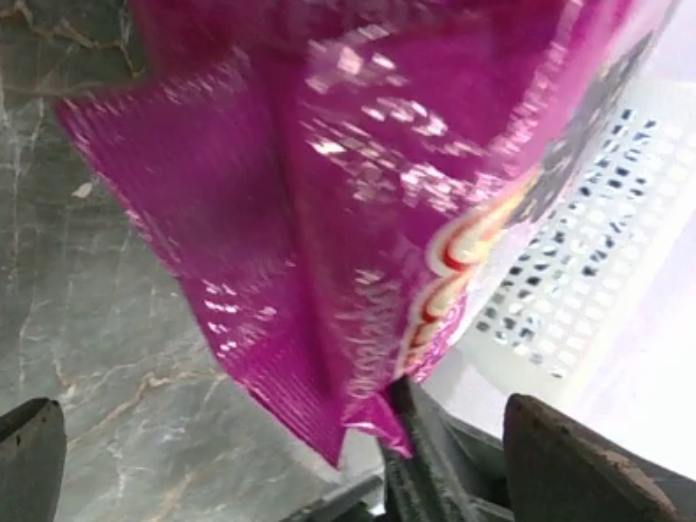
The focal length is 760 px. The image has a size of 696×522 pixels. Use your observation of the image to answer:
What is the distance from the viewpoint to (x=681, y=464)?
796 mm

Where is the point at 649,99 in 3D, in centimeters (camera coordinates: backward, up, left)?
(-47.0, 9.4, -17.7)

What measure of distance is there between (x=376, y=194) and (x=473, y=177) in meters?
0.015

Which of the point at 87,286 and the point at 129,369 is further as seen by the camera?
the point at 129,369

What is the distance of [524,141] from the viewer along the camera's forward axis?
0.388 ft

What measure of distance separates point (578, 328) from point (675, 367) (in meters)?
0.408

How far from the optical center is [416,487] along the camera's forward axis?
0.188 metres

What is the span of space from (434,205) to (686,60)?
2.685 ft

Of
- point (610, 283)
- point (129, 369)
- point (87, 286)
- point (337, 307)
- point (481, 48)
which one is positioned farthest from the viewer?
point (610, 283)

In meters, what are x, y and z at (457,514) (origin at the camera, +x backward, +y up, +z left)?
(-0.188, -0.063, -0.027)

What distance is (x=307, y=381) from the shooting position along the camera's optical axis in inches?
6.15

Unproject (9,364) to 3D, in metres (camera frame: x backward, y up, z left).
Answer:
(-0.159, -0.022, 0.073)

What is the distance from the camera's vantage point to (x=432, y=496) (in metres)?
0.188

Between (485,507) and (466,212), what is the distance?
0.358ft

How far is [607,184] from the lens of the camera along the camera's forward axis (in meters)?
0.468

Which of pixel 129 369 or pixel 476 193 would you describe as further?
pixel 129 369

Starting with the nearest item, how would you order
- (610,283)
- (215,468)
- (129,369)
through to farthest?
(129,369) → (215,468) → (610,283)

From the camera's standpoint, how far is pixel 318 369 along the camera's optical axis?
0.509 feet

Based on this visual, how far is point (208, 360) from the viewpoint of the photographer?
0.810 ft

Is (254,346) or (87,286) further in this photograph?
(87,286)

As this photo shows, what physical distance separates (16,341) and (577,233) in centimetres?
37.7

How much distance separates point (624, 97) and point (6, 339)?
0.417m

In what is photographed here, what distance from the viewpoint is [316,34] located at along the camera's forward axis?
11.1 cm
